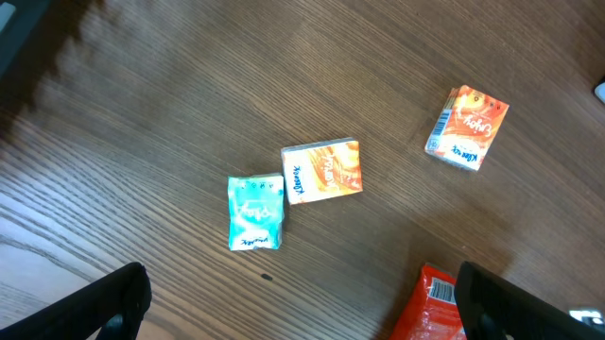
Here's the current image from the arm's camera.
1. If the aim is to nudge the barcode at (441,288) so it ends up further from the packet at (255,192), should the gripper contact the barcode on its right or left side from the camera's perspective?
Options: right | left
left
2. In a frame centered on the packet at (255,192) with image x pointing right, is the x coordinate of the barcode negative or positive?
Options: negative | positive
positive
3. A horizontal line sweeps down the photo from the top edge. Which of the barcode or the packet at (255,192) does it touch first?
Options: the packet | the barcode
the packet
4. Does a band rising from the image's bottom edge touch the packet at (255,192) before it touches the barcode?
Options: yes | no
no
